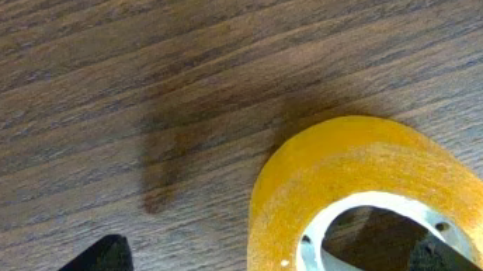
I want to touch the yellow tape roll at x=357, y=155. How should I move, in my own frame? [meters] Return JSON. Positive means right and down and forward.
Answer:
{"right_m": 0.016, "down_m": -0.025, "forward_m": 0.001}
